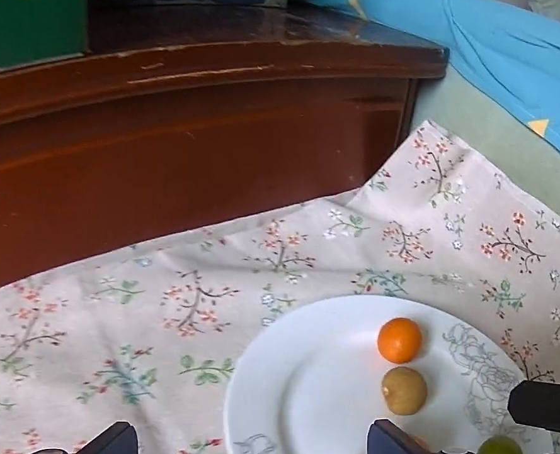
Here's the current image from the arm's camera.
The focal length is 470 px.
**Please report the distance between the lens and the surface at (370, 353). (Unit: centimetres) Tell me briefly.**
Looking through the camera, the surface at (370, 353) is about 29.6 cm away.

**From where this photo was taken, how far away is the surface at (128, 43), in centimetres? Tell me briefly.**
Relative to the camera, the surface at (128, 43) sits at a depth of 28.0 cm.

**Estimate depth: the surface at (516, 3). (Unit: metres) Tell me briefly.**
From where the picture was taken, the surface at (516, 3) is about 0.882 m away.

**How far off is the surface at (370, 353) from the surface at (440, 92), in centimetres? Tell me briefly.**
The distance of the surface at (440, 92) from the surface at (370, 353) is about 26.0 cm.

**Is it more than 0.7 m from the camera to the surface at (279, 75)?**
no

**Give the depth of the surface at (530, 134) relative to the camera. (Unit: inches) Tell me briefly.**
The surface at (530, 134) sits 13.3 in from the camera.

